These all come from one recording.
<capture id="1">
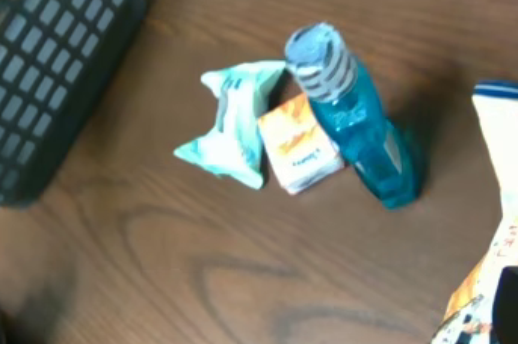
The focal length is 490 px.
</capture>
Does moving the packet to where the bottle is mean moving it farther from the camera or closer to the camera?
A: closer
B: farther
A

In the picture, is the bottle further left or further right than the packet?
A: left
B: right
B

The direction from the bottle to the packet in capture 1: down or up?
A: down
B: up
A

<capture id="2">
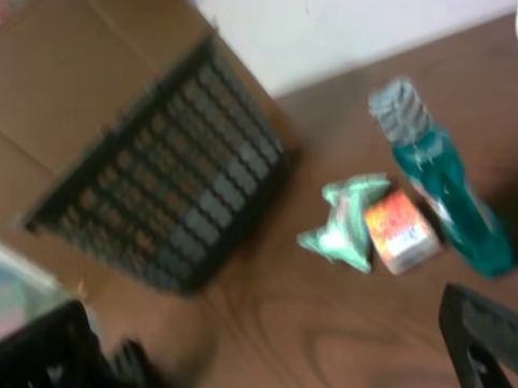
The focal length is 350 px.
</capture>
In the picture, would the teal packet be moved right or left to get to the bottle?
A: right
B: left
A

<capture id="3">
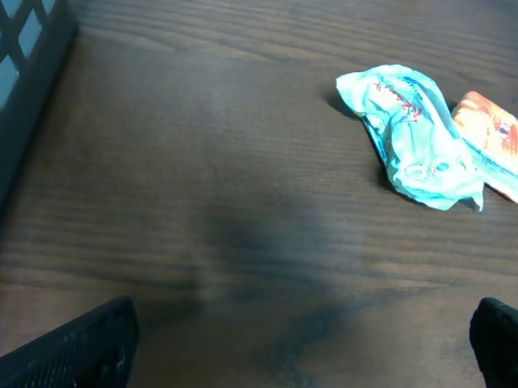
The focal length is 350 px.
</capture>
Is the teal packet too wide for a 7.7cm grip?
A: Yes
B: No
B

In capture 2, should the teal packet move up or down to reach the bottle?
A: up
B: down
A

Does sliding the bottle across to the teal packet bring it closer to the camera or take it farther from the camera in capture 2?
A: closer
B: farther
B

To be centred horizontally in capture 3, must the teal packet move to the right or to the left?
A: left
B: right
A

